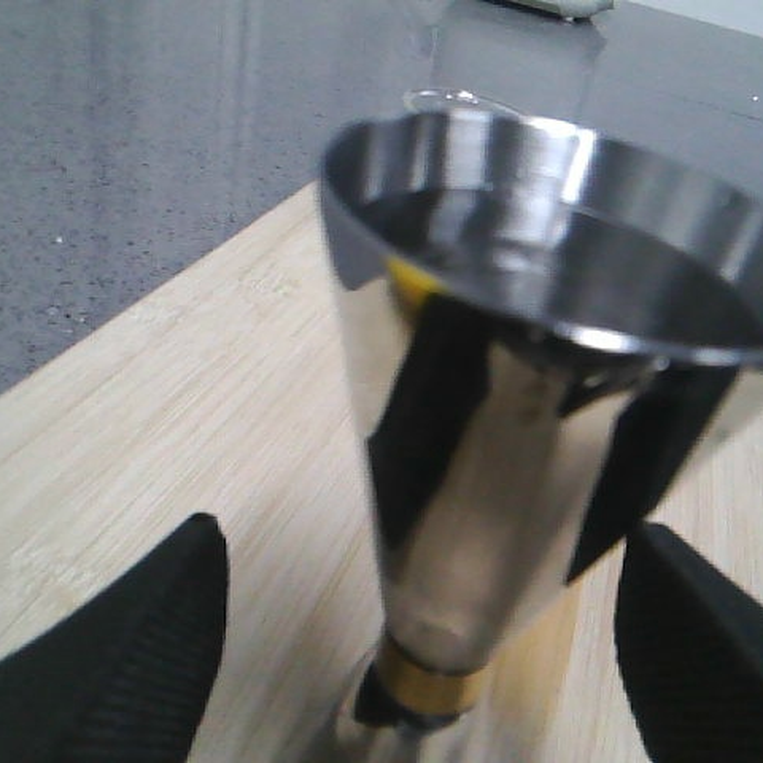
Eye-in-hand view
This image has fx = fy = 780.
[INFO] TCP to the wooden board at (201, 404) along tool axis (centimetres): 9.7
[INFO] the jigger relative offset (hand frame) (centimetres; count right and down and forward as positive): 1.6, -4.5, -1.4
[INFO] the wooden board L/R of the fingertips: left
